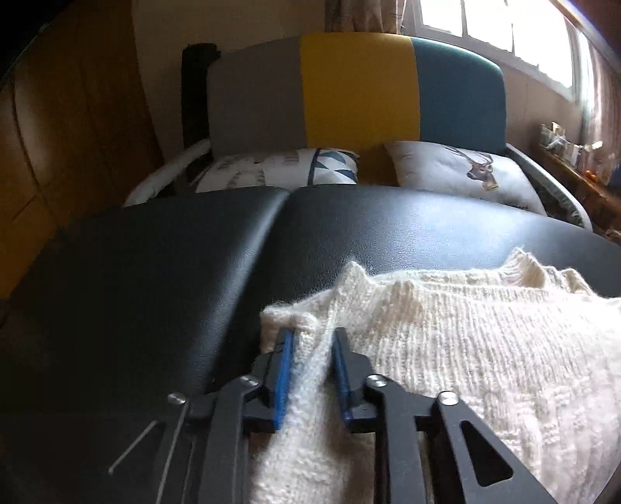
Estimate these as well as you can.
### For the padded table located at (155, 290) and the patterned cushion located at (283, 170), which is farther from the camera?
The patterned cushion

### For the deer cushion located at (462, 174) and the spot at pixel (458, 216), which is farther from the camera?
The deer cushion located at (462, 174)

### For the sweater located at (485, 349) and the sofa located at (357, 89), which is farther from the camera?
The sofa

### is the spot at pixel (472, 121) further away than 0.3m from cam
Yes

